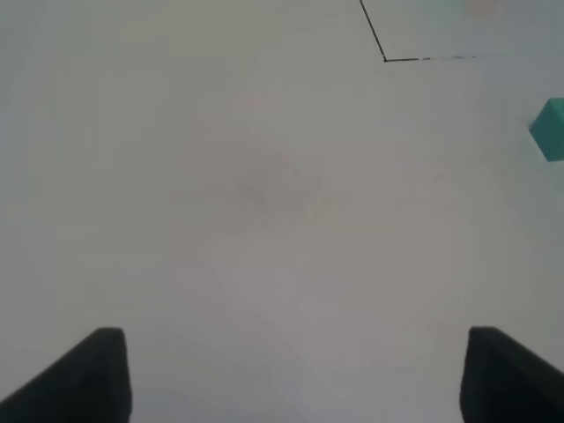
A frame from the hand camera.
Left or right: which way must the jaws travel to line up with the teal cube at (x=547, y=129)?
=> Right
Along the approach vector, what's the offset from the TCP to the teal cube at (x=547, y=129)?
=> 13.9 in
